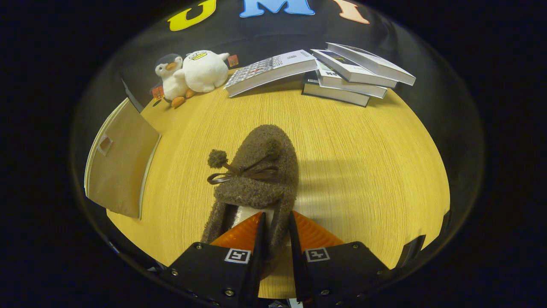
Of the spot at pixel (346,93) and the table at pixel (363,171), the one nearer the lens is the table at pixel (363,171).
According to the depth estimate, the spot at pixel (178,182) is 226 mm from the camera.
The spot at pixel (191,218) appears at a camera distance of 188 mm.
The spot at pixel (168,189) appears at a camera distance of 220 mm.
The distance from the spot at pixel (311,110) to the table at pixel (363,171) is 179 mm.
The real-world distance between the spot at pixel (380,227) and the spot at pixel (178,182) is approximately 372 mm.
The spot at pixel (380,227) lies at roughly 147 mm from the camera.
